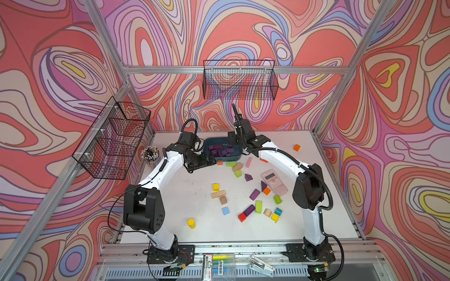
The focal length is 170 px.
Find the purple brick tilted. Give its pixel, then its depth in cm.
(220, 153), 107.3 cm
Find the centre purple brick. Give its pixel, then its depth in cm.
(256, 193), 92.6 cm
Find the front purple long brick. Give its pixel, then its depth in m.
(251, 208), 0.861 m
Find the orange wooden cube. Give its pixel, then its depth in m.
(296, 147), 1.117 m
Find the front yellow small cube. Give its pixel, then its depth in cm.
(275, 217), 84.6 cm
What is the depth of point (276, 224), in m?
0.84
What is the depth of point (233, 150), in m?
1.09
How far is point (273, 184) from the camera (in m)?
0.95
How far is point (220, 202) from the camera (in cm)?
88.8
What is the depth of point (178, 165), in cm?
59.9
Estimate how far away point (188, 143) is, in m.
0.70
